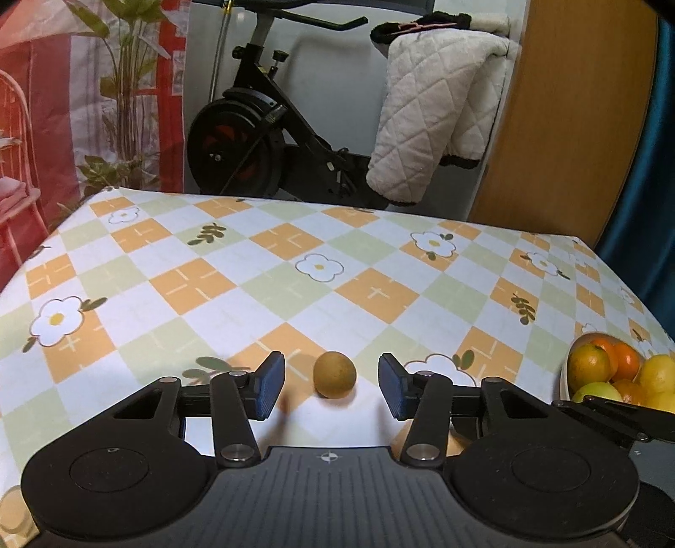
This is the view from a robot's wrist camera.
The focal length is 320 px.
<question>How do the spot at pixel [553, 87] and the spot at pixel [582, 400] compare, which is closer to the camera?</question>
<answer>spot at pixel [582, 400]</answer>
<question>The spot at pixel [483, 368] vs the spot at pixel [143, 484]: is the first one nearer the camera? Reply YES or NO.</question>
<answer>NO</answer>
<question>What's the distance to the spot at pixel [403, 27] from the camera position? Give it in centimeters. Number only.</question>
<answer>67.2</answer>
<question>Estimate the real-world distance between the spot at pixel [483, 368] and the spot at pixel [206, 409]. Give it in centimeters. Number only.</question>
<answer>20.2</answer>
